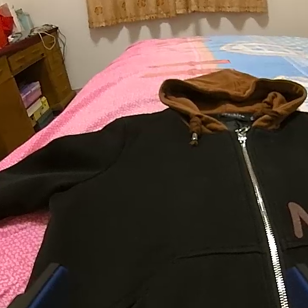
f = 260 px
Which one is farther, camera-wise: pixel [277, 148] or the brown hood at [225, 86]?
The brown hood at [225, 86].
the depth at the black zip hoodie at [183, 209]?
~255 mm.
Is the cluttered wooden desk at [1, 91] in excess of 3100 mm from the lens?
No.
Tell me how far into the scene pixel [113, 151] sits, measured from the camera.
~338 mm.
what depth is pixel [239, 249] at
~207 mm.
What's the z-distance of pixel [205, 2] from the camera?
~1746 mm.
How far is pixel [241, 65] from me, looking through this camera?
~717 mm.
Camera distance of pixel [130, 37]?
~2033 mm.
